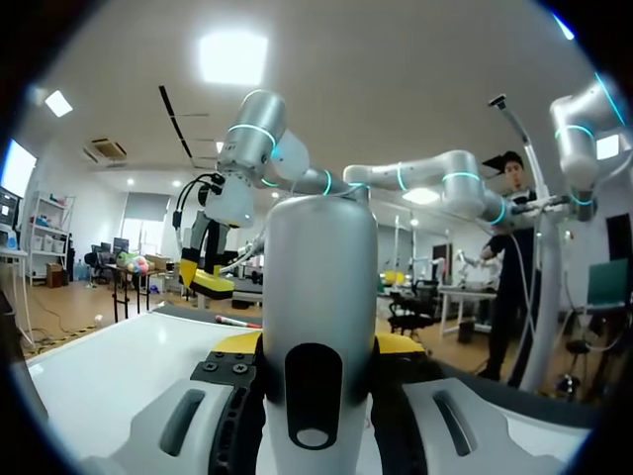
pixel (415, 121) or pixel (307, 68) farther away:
pixel (415, 121)
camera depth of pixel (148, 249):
3.77m
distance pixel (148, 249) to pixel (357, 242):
5.57m
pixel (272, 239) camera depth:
0.08m
